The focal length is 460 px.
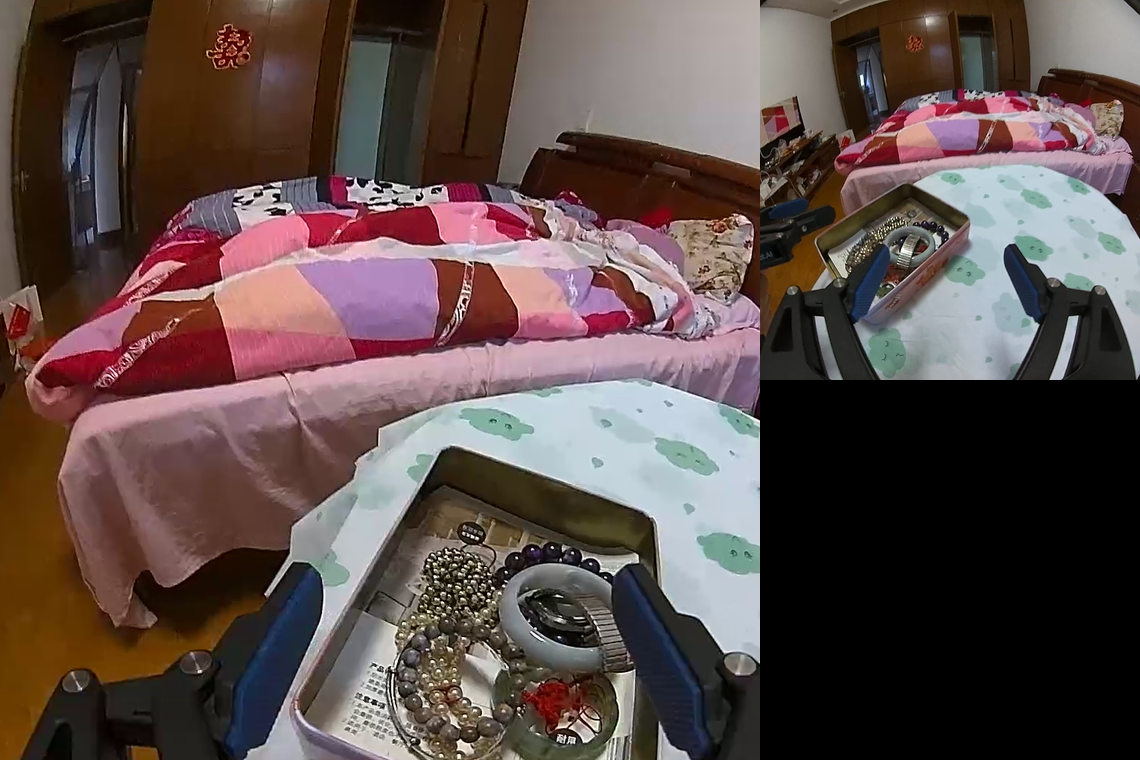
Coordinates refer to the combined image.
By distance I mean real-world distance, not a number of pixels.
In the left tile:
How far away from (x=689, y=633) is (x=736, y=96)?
2388mm

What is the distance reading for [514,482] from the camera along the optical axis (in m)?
0.281

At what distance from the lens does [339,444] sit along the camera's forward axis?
2.513 ft

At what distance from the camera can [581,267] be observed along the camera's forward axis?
1.094 metres

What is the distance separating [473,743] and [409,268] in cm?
81.2

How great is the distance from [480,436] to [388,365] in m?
0.434

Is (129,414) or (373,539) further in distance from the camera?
(129,414)

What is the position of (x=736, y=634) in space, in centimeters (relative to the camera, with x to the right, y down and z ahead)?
(22.8, 16.2, 19.5)

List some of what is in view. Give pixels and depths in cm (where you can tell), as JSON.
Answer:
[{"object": "pale jade bangle", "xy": [554, 616]}, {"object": "bed", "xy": [431, 382], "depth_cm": 80.1}, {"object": "green bangle", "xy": [554, 720]}, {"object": "patchwork quilt", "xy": [387, 299], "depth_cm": 81.8}, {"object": "dark wooden wardrobe", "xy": [282, 83], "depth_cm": 255.1}]

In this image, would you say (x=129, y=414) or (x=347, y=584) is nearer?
(x=347, y=584)

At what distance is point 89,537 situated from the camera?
0.655 m

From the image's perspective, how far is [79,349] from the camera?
0.673 meters

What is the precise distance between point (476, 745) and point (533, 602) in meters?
0.085

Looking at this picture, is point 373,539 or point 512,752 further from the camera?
point 373,539

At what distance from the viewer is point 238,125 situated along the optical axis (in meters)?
2.602

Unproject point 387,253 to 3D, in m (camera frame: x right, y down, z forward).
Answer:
(0.008, -0.272, 0.958)

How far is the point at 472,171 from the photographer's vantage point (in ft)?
10.553

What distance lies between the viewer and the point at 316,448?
75.6cm
